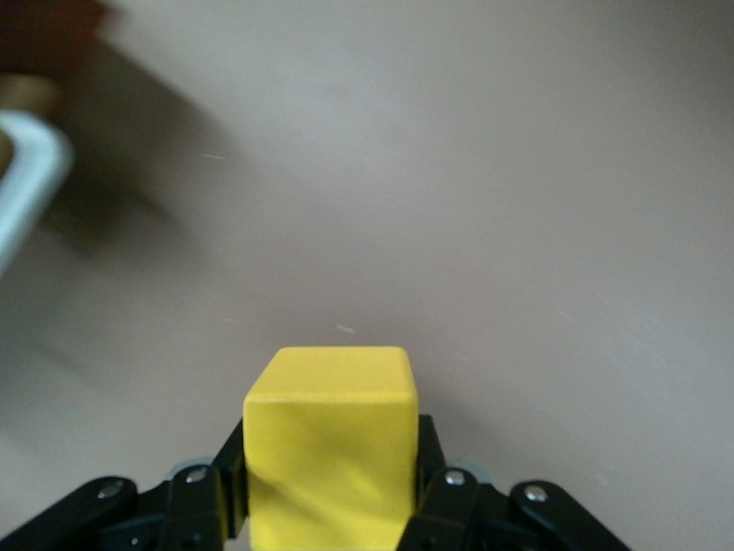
Q: What distance separates the spot at pixel [499, 219] from the yellow block seen at [330, 441]?
Options: 8.3 cm | 15.8 cm | 29.9 cm
A: 29.9 cm
Q: What distance separates the spot at pixel [449, 280] from the spot at pixel [87, 208]?
Options: 67.9 cm | 33.4 cm
A: 33.4 cm
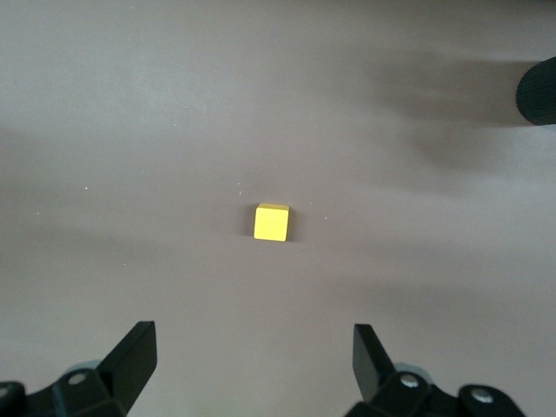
Q: What distance separates the spot at pixel [329, 123] from the block seen at [271, 222]?
Options: 36.0 cm | 136.0 cm | 18.5 cm | 70.0 cm
A: 18.5 cm
Q: What distance separates the spot at pixel [53, 135] from the spot at pixel [104, 178]?
Options: 5.8 cm | 3.0 cm | 21.5 cm | 11.2 cm
A: 11.2 cm
